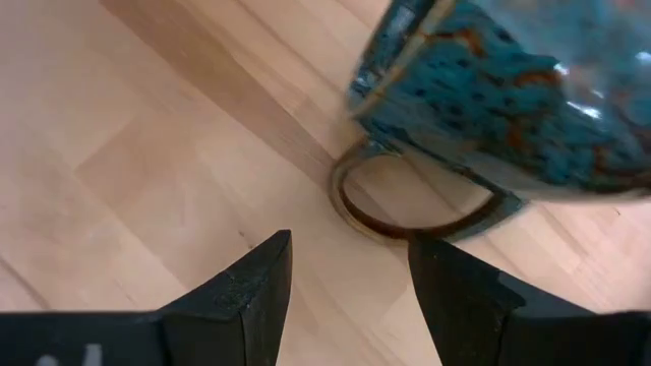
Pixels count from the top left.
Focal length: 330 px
The up/down move of the end effector in its own frame that lines it up with the ribbed teal ceramic mug is 0.050 m up.
With the gripper as reference, the ribbed teal ceramic mug sits to the right.
From the lens, the ribbed teal ceramic mug is about 0.089 m away.
